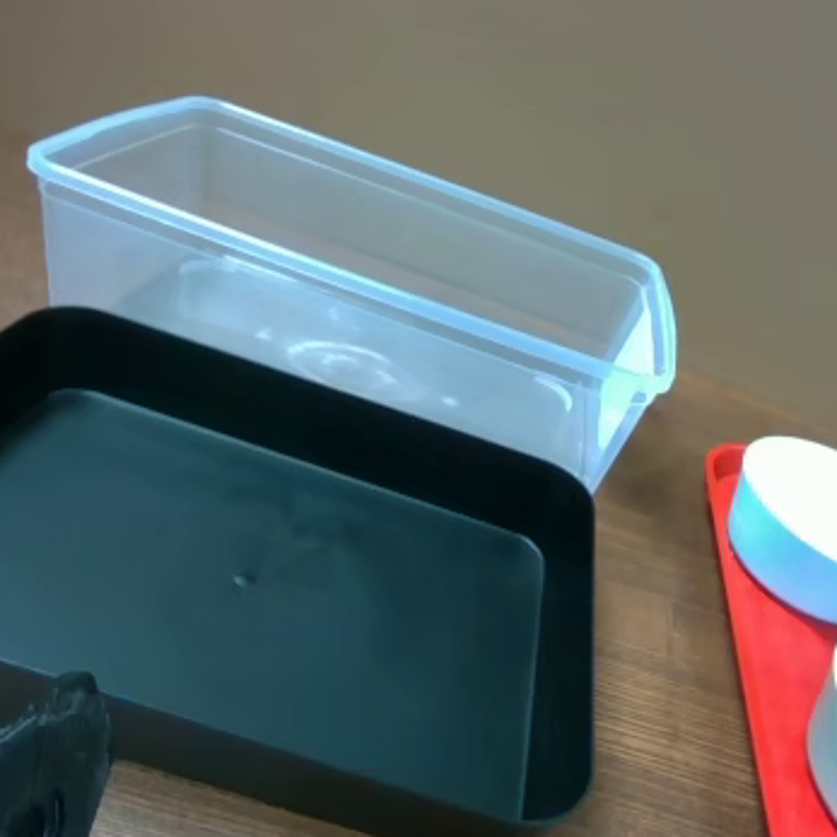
the red tray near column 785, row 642 lateral side vs the fingertips ... right
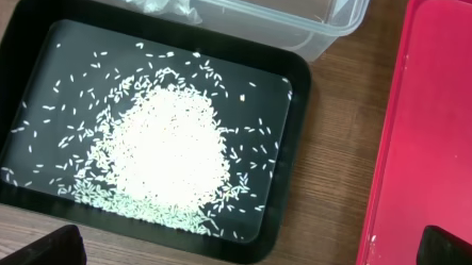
the black tub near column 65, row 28 lateral side vs the fingertips ... left
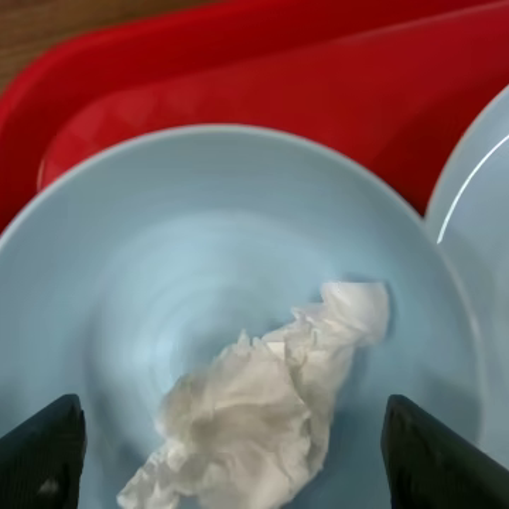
the light-blue bowl near column 188, row 235 lateral side vs the fingertips ... left
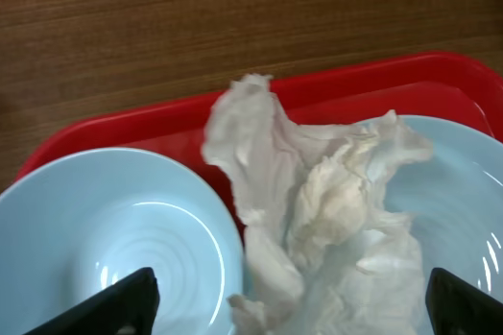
the red tray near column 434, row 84 lateral side vs the fingertips ... right
